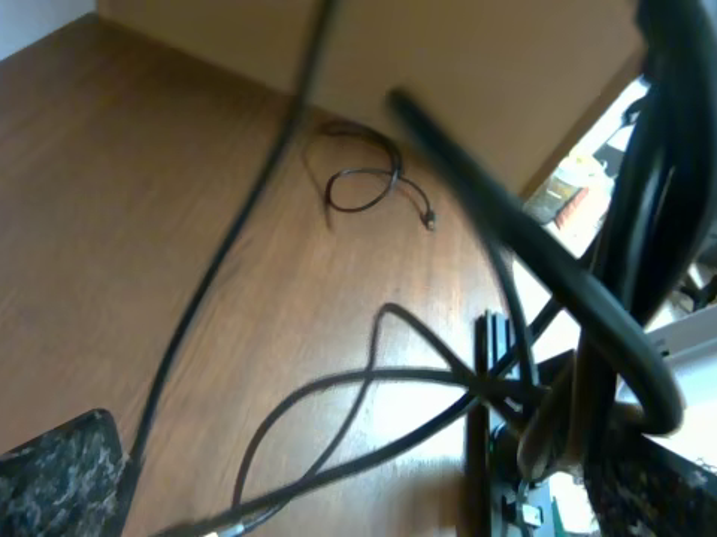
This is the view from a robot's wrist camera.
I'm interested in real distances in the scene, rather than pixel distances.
| spatial distance the spot at pixel column 223, row 504 to the spot at pixel column 14, row 339 | 9.6 inches |
| the spot at pixel column 643, row 258 distance from lens | 2.9 inches |
| closer one (the spot at pixel column 126, row 276, the spot at pixel column 85, row 364) | The spot at pixel column 85, row 364 |
